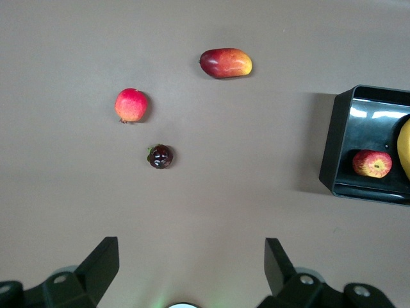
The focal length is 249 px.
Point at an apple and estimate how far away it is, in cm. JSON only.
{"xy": [372, 164], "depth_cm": 56.7}
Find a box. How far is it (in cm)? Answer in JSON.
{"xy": [334, 154], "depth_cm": 55.6}
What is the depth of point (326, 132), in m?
0.626
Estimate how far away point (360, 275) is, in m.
0.672
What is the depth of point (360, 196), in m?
0.598
